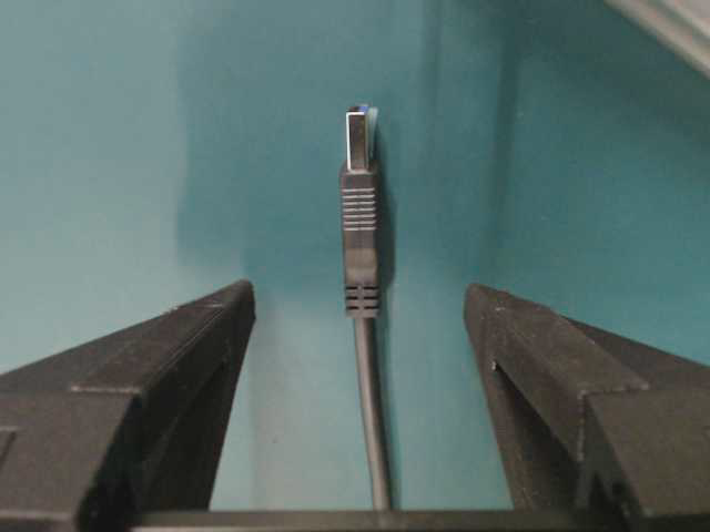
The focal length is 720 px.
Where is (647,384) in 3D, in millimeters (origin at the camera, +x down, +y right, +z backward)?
(13, 35, -90)

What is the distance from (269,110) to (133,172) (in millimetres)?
34

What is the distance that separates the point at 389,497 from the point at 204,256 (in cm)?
7.6

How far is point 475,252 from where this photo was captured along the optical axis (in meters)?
0.17

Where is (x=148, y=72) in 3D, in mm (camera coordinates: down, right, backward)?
(-45, -47, -162)

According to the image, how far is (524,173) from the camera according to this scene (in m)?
0.17

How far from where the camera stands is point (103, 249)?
0.556 ft

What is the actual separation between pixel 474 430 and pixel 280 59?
0.10 meters

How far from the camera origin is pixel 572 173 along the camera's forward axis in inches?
6.48

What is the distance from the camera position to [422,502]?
7.46 inches

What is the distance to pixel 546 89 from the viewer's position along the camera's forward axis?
159 mm

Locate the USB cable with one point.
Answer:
(368,366)

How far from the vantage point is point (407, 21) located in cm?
15.6

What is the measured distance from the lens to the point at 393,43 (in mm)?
158

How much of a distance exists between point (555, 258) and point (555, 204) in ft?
0.04

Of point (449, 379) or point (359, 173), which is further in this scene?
point (449, 379)
